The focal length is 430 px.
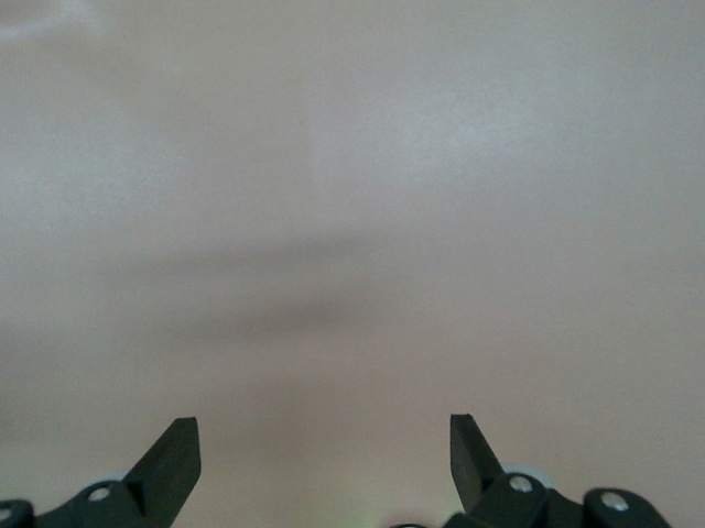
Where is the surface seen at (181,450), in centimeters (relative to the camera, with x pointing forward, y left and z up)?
(13.4, 5.5, -5.8)

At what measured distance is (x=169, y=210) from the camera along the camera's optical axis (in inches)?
25.44

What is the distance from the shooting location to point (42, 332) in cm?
70.2

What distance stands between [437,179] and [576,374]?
0.365 meters

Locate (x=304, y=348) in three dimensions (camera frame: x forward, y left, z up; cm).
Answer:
(67.2, 8.0, -13.0)

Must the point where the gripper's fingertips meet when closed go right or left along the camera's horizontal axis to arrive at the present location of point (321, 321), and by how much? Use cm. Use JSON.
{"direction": "left", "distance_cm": 4.2}

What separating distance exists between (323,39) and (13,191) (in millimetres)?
533

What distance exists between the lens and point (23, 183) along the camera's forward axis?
0.655m

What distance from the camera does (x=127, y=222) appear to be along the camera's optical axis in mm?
655

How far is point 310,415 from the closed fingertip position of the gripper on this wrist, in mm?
564

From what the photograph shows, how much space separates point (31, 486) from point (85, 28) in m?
0.781

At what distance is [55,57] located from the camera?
2.018ft

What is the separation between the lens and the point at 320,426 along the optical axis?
0.696 m

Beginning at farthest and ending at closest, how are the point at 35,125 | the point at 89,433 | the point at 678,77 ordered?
the point at 89,433
the point at 35,125
the point at 678,77

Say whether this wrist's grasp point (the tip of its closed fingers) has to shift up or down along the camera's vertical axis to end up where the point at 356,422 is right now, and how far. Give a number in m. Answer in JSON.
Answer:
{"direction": "down", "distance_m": 0.196}

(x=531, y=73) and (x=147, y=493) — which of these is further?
(x=531, y=73)

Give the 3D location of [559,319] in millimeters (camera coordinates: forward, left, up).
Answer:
(633, -304, -80)

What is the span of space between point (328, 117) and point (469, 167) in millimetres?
212

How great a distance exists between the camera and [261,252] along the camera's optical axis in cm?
64.8

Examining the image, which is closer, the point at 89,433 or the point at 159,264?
the point at 159,264

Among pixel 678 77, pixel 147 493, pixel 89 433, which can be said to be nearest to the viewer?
pixel 147 493

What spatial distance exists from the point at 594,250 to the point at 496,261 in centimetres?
13.9

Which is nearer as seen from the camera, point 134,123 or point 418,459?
point 134,123

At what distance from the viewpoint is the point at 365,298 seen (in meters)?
0.649

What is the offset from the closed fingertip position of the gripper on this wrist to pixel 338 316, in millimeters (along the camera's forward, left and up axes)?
(494, 15, -18)

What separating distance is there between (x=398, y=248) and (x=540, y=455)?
1.336 ft

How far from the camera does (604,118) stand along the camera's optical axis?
0.575m
